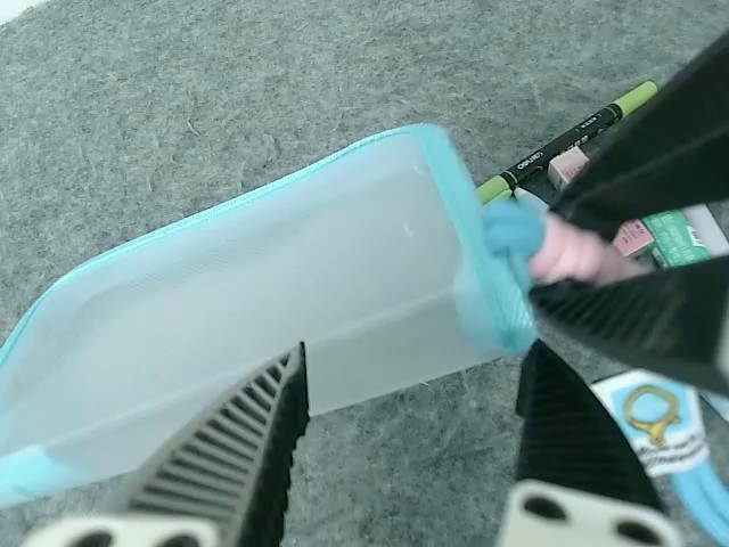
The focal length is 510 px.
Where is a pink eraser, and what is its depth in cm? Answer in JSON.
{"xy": [567, 164], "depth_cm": 25.0}
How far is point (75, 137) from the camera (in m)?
0.303
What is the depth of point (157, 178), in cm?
28.1
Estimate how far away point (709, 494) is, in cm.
19.4
